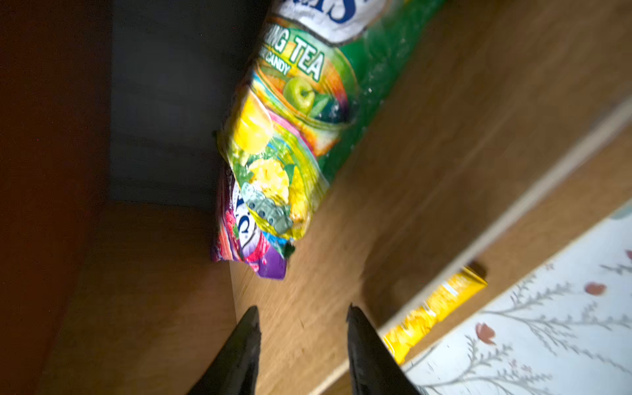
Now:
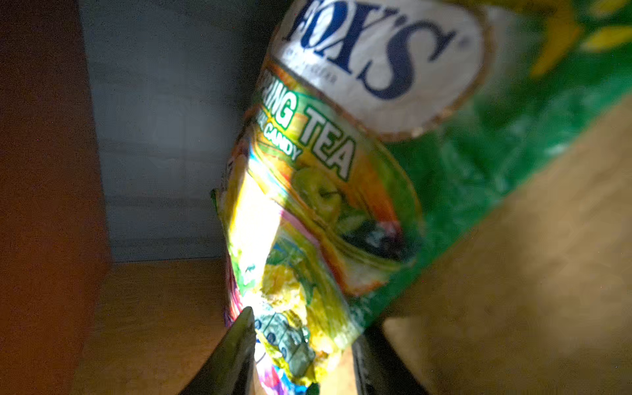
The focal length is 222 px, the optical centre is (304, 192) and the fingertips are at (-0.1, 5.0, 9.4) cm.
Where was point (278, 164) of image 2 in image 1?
[274, 80]
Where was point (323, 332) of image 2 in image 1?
[301, 195]
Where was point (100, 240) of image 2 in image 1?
[104, 172]
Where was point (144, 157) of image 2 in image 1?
[151, 100]
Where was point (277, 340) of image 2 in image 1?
[266, 215]
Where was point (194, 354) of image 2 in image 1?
[183, 276]
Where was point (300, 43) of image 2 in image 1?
[292, 1]
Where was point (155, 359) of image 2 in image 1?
[150, 276]
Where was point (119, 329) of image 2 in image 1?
[118, 250]
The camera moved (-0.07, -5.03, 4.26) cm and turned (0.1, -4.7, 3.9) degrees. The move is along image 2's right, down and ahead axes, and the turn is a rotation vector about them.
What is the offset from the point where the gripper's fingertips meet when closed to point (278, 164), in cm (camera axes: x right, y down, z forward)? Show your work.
Same point in image 1: (274, 80)
Lens distortion: small, but non-square pixels can throw off triangulation
Depth ≈ 8.6 cm
Right of the camera = (x − centre x) × depth / focal length = (278 − 304) × 8.6 / 222 = -1.0 cm
Down from the camera = (y − centre y) × depth / focal length = (164 − 192) × 8.6 / 222 = -1.1 cm
From the fingertips = (right, down, depth) − fingertips = (-1.0, -1.1, 8.6) − (-0.1, 5.0, 9.4) = (-0.9, -6.1, -0.8) cm
Is that point where the fingertips would close? no
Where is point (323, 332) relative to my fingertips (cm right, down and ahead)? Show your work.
Same point in image 1: (301, 195)
Lens distortion: small
Without the rotation = (301, 195) rotated by (-0.1, 4.7, -3.9) degrees = (319, 195)
Shift in y = 195 − 332 = -137 px
Pixels from centre = 195 − 192 = 3 px
Depth = (focal length × move down − pixels from centre × move ahead) / shift = (222 × (-5.03) − 3 × 4.26) / (-137) = (-1116.66 − 12.78) / (-137) = -1129.44 / (-137) = 8.2 cm
Right of the camera ≈ 0.7 cm
Down from the camera ≈ 4.9 cm
From the fingertips = (right, down, depth) − fingertips = (0.7, 4.9, 8.2) − (-0.1, 5.0, 9.4) = (0.8, -0.1, -1.2) cm
Is that point where the fingertips would close? yes
